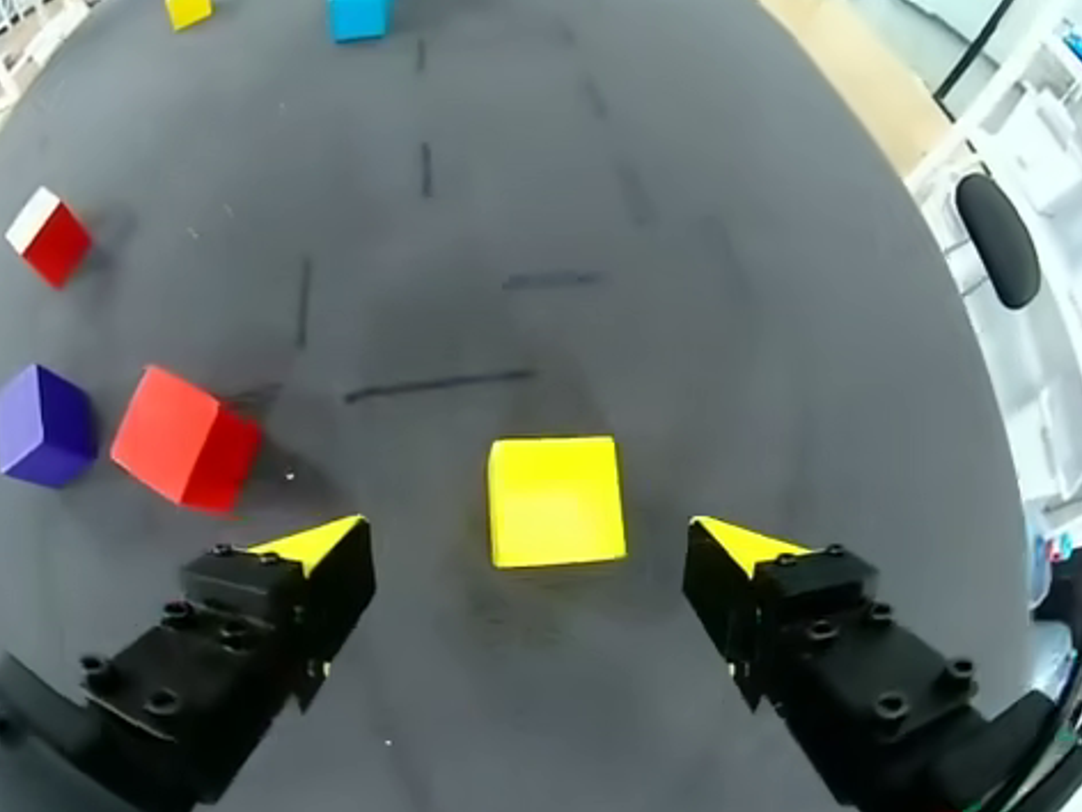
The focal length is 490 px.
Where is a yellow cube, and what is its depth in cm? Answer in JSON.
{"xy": [549, 485], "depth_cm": 11.5}
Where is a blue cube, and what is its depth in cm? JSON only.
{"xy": [356, 3], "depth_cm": 19.1}
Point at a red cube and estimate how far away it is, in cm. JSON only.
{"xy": [182, 443], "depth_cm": 9.7}
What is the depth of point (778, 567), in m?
0.07
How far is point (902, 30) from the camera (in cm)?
226.4
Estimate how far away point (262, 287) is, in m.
0.15
